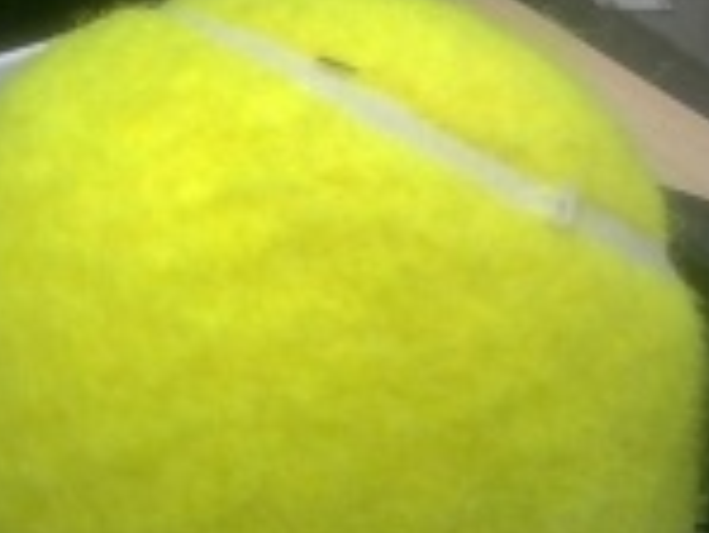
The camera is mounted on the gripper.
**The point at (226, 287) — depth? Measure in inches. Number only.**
2.6

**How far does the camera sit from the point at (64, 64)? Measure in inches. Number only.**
3.0

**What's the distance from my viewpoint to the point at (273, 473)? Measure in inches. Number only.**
2.7

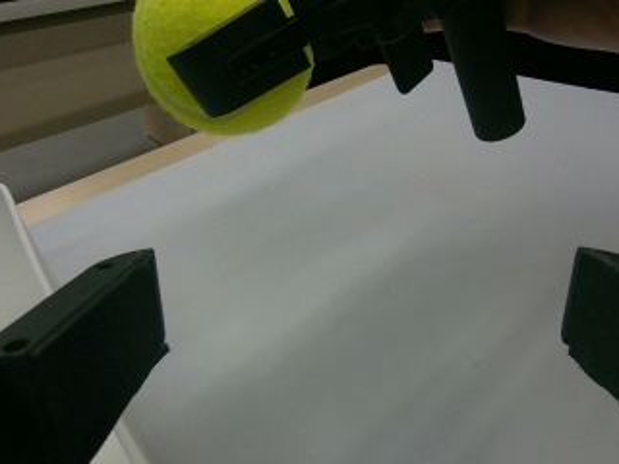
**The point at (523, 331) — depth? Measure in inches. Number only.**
9.6

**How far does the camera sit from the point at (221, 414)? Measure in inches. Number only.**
8.9

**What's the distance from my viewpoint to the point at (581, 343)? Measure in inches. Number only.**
3.2

